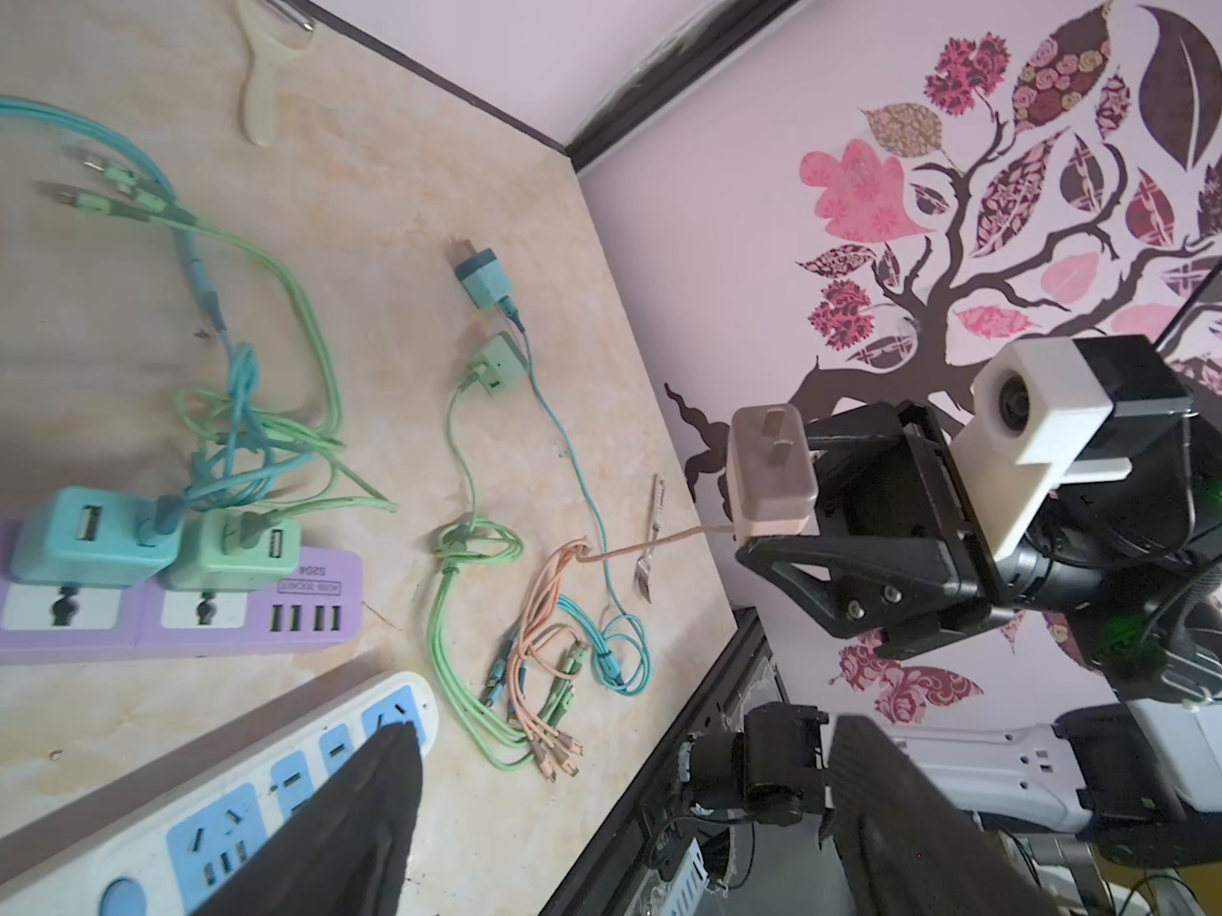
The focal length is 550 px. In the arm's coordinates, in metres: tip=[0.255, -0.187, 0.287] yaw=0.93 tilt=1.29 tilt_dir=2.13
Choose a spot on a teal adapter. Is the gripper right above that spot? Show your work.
Teal adapter: pixel (88, 542)
Where the gripper would land: (116, 833)
Gap right in the image: about -0.059 m
Gap up in the image: about 0.078 m
Image right, in the arm's axes = (cos(yaw), sin(yaw)) = (cos(0.93), sin(0.93)) = (0.598, 0.802)
Image up, in the arm's axes = (-sin(yaw), cos(yaw)) = (-0.802, 0.598)
Move = gap right * image right + gap up * image up = -0.059 * (0.598, 0.802) + 0.078 * (-0.802, 0.598) = (-0.098, -0.001) m
Target = tip + move = (0.255, -0.187) + (-0.098, -0.001) = (0.157, -0.188) m
Distance to move = sqrt((-0.098)^2 + (-0.001)^2) = 0.098 m
Lined up (within 0.02 m)? 0.098 >= 0.02, so no
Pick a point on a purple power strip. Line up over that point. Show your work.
Purple power strip: pixel (302, 614)
Where the gripper would land: (116, 833)
Gap right in the image: about 0.041 m
Gap up in the image: about 0.093 m
Image right, in the arm's axes = (cos(yaw), sin(yaw)) = (cos(0.93), sin(0.93)) = (0.598, 0.802)
Image up, in the arm's axes = (-sin(yaw), cos(yaw)) = (-0.802, 0.598)
Move = gap right * image right + gap up * image up = 0.041 * (0.598, 0.802) + 0.093 * (-0.802, 0.598) = (-0.050, 0.088) m
Target = tip + move = (0.255, -0.187) + (-0.050, 0.088) = (0.205, -0.099) m
Distance to move = sqrt((-0.050)^2 + 0.088^2) = 0.101 m
Already lined up (within 0.02 m)? 0.101 >= 0.02, so no
